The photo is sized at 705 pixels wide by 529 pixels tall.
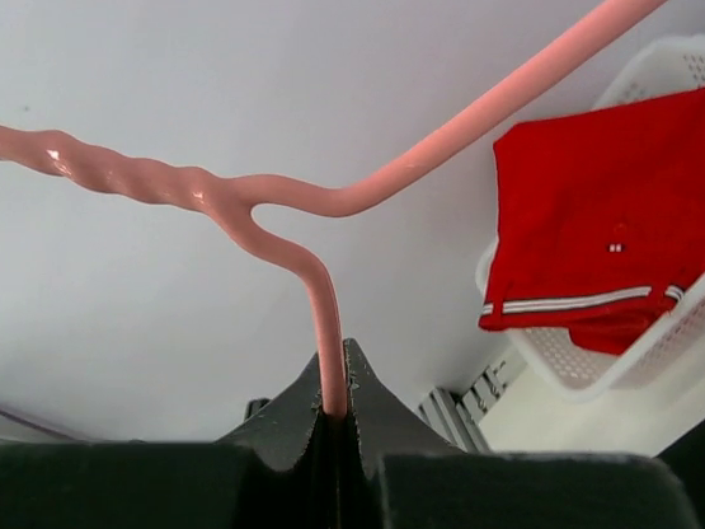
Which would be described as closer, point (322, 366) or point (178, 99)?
point (322, 366)

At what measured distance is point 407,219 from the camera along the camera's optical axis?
0.635 metres

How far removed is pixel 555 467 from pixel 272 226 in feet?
1.914

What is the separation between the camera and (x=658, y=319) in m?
0.423

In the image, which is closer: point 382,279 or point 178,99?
point 178,99

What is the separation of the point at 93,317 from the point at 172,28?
13.97 inches

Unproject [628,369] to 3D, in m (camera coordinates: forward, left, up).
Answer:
(0.428, -0.240, -0.091)

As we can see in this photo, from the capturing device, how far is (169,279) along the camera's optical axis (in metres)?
0.608

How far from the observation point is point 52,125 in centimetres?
49.6

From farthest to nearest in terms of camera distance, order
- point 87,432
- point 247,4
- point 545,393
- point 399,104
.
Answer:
point 87,432 → point 545,393 → point 399,104 → point 247,4

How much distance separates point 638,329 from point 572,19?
0.347m

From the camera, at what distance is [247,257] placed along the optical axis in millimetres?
615

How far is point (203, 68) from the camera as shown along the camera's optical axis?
500 millimetres

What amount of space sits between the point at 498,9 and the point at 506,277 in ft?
0.946

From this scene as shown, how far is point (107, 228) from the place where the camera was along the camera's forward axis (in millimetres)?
561

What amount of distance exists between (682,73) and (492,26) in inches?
8.23

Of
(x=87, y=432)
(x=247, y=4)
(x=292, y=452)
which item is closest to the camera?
(x=292, y=452)

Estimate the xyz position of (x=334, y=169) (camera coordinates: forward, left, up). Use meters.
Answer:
(0.582, 0.021, 0.110)

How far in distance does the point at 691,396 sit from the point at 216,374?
56.6cm

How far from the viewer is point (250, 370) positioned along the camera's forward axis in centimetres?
70.7

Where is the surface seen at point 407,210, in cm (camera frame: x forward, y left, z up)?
(62.9, -6.9, 6.8)

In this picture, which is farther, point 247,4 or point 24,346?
point 24,346

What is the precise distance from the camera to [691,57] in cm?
50.8
